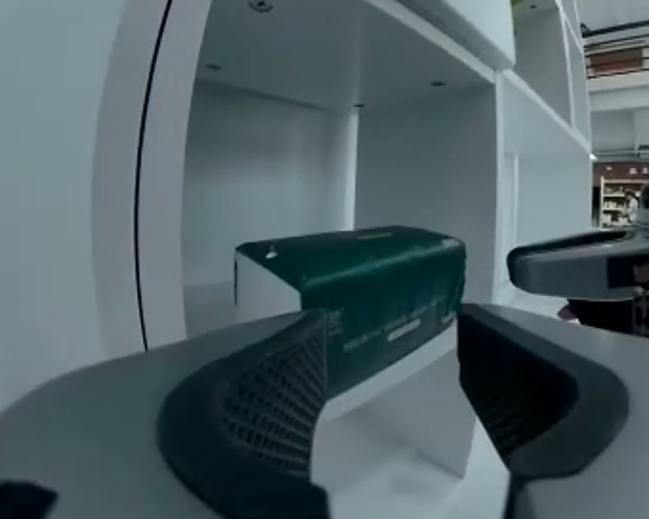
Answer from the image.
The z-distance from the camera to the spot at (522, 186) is 0.758 m.
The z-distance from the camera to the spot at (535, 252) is 0.159 m.
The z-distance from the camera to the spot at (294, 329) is 0.093 m.
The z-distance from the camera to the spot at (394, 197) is 0.350 m.
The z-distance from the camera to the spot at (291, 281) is 0.145 m.
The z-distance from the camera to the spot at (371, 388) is 0.178 m.
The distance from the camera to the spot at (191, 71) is 0.095 m.
